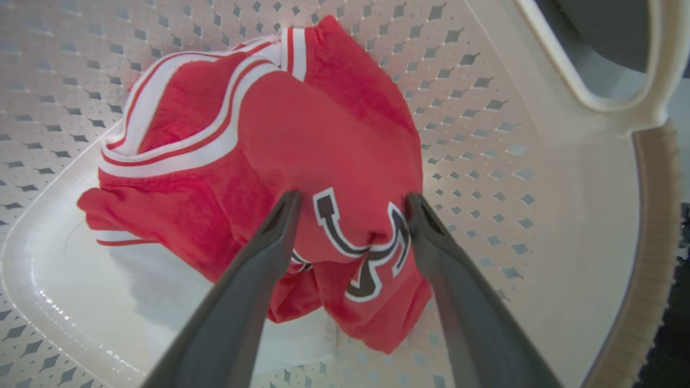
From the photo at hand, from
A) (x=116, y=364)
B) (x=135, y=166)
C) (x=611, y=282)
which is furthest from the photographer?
(x=116, y=364)

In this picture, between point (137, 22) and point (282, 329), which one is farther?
point (282, 329)

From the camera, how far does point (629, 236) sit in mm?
98

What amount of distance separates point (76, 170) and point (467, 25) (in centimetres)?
21.2

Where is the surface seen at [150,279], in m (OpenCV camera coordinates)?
(-0.129, 0.062, 0.170)

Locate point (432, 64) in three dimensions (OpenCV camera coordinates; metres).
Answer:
(0.045, -0.063, 0.135)

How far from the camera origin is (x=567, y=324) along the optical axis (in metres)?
0.105

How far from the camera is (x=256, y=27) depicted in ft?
0.495

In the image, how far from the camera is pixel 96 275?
0.523 ft

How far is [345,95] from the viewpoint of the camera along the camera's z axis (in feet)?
0.504

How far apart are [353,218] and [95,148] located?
15.2 centimetres

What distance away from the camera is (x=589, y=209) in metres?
0.109

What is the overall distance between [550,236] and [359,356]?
13.5 cm

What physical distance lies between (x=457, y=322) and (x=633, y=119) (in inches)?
3.79

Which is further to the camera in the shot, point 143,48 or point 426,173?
point 426,173

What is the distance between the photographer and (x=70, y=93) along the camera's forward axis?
0.108m

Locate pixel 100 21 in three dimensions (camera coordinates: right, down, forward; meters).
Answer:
(-0.092, -0.062, 0.094)

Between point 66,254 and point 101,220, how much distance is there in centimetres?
4.2

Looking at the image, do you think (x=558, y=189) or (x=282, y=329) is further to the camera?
(x=282, y=329)

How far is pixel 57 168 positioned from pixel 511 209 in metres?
0.243

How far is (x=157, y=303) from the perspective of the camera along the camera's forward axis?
0.568 feet

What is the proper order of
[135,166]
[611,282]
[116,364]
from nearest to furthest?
[611,282]
[135,166]
[116,364]

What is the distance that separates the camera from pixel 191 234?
141 millimetres
